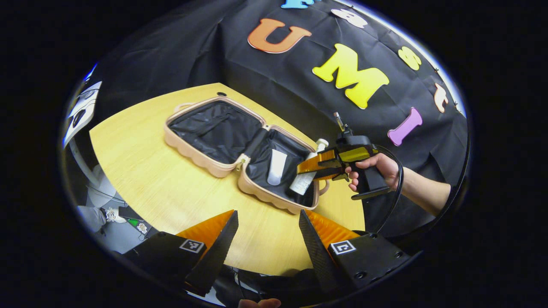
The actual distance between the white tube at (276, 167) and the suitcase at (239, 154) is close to 14.5 cm.
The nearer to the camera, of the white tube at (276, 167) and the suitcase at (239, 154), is the suitcase.
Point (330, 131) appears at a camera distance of 69.1 cm.
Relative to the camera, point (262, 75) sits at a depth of 60.0 cm.
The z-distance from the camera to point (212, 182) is 28.1 cm.
